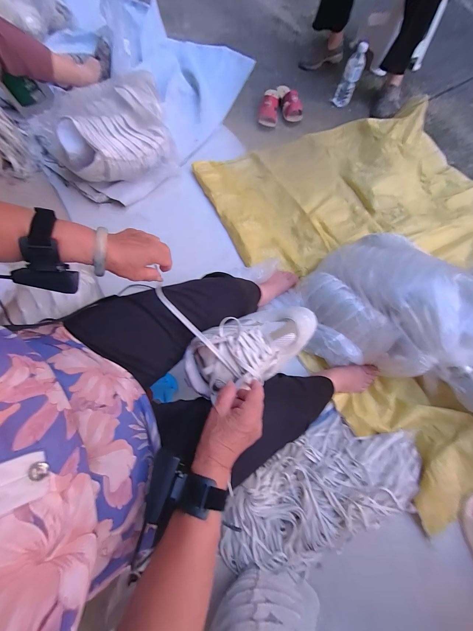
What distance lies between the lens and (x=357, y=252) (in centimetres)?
75.4

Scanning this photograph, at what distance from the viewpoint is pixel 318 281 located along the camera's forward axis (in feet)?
2.444

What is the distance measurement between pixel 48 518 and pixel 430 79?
2152 millimetres

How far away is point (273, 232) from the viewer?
3.063ft

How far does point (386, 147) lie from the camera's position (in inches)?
38.20

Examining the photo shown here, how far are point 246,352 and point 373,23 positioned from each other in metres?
1.933

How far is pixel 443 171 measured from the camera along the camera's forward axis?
106.2cm

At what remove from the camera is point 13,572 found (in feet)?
0.520

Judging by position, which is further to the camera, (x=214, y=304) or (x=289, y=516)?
(x=289, y=516)

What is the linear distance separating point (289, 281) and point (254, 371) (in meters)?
0.520

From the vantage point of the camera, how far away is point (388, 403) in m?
0.730

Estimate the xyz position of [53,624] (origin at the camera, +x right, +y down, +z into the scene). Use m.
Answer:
(-0.119, 0.201, 0.159)

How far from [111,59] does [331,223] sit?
3.863 ft

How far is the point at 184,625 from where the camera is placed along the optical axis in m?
0.209

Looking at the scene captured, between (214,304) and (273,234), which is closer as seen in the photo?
(214,304)

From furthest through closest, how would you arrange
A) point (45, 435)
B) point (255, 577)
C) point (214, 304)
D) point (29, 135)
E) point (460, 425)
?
point (29, 135), point (460, 425), point (255, 577), point (214, 304), point (45, 435)

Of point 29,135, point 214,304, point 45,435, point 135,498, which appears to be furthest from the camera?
point 29,135

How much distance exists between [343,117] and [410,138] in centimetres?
34.4

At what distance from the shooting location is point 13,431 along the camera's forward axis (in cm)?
18.6

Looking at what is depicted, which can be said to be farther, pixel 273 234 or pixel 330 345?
pixel 273 234

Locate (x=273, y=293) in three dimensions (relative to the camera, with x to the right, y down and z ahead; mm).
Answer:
(121, -73, 798)

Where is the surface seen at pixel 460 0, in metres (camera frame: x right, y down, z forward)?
(1.459, -2.055, 1.593)

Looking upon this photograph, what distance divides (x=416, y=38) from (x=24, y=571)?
1.834 m
